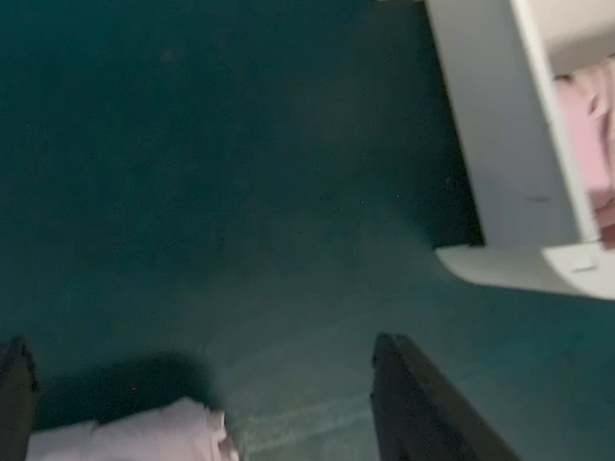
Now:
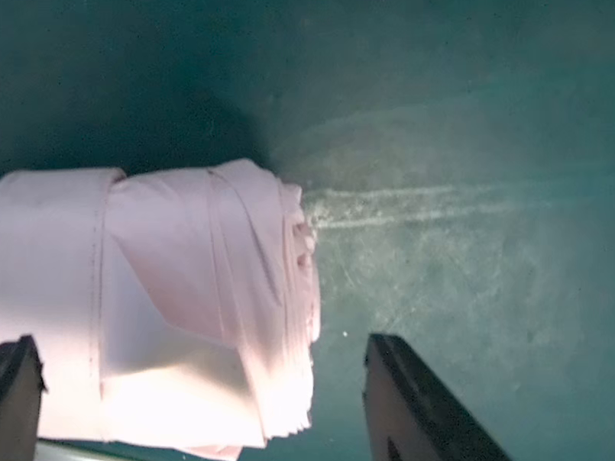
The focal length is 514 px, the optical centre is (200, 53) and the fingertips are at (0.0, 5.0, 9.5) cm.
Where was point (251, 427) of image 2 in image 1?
out of view
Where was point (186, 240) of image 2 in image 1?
[146, 460]
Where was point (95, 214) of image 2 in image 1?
[82, 456]
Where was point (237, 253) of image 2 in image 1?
out of view
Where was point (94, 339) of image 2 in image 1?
out of view
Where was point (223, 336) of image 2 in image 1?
out of view
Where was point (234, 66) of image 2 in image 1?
[173, 327]
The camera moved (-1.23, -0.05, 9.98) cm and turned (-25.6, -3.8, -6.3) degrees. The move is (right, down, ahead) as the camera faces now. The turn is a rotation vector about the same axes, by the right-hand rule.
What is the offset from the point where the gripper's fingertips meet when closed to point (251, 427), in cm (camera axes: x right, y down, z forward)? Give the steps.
Same point in image 1: out of view, so can't triangulate
Estimated depth ≈ 12.0 cm
Right of the camera ≈ 1.2 cm
Down from the camera ≈ 8.2 cm
From the fingertips = (right, down, depth) - fingertips = (1.2, 8.2, 12.0) - (0.0, 5.0, 9.5) = (1.2, 3.2, 2.5) cm
If I closed now, would that point be between the fingertips? no
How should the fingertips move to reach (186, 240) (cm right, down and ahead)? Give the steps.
Same point in image 1: (146, 460)
Lens distortion: small, but non-square pixels can throw off triangulation
Estimated depth ≈ 12.0 cm
Right of the camera ≈ -0.3 cm
Down from the camera ≈ 4.1 cm
From the fingertips = (right, down, depth) - fingertips = (-0.3, 4.1, 12.0) - (0.0, 5.0, 9.5) = (-0.3, -0.9, 2.5) cm
If I closed now, would that point be between the fingertips? no
